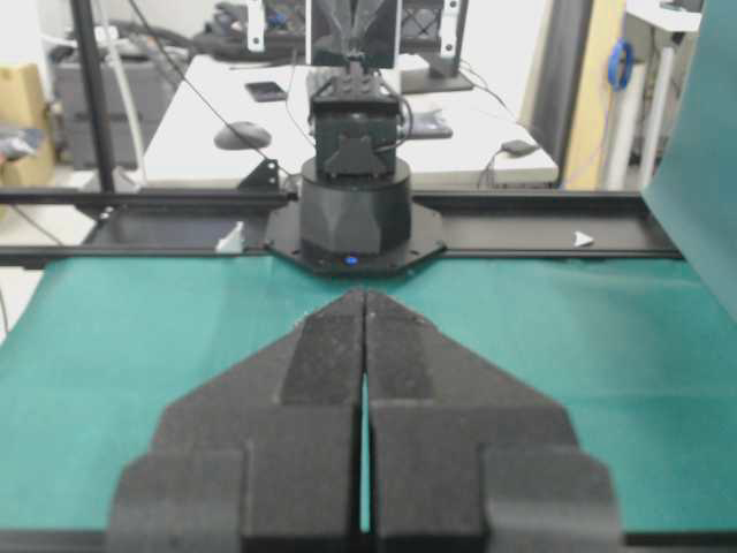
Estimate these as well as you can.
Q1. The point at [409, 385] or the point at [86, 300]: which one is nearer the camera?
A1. The closer one is the point at [409, 385].

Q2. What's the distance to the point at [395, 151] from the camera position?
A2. It's about 30.3 in away.

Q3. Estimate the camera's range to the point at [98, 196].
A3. Roughly 36.9 in from the viewpoint.

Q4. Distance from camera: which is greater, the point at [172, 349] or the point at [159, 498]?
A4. The point at [172, 349] is the more distant one.

